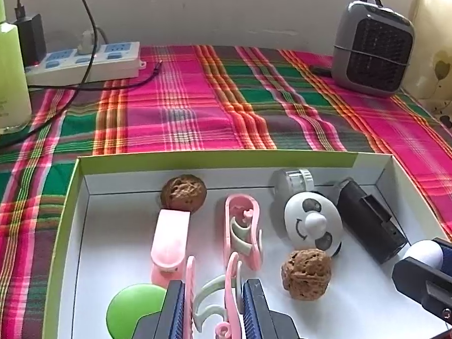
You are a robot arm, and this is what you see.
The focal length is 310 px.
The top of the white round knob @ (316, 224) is 3 centimetres above the table.
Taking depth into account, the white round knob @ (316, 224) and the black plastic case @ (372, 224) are 5 centimetres apart.
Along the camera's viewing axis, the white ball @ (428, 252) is 12 centimetres out.
